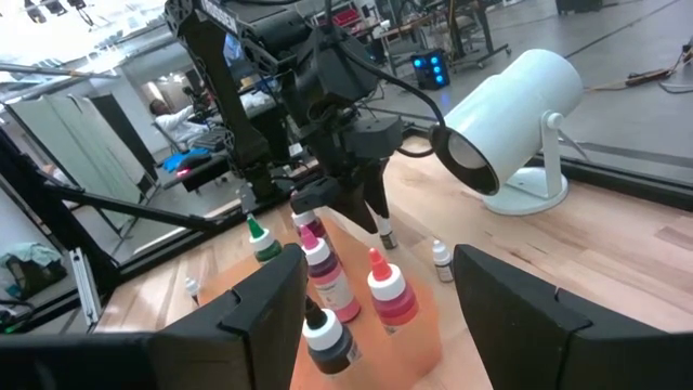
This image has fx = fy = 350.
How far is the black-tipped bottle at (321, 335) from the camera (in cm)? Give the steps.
Actual size ~ 2.7 cm
Edges: (308, 344), (340, 324)
Size in pixels = sqrt((340 - 308)**2 + (344 - 324)**2) = 38 px
Depth = focal length * actual size / size in pixels = 350 * 2.7 / 38 = 24.9 cm
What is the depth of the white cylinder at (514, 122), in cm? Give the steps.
Actual size ~ 9.8 cm
Edges: (480, 86), (540, 148)
Size in pixels = sqrt((540 - 480)**2 + (148 - 86)**2) = 86 px
Depth = focal length * actual size / size in pixels = 350 * 9.8 / 86 = 39.9 cm
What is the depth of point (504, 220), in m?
0.43
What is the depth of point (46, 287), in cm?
332.0
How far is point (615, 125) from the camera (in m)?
2.14
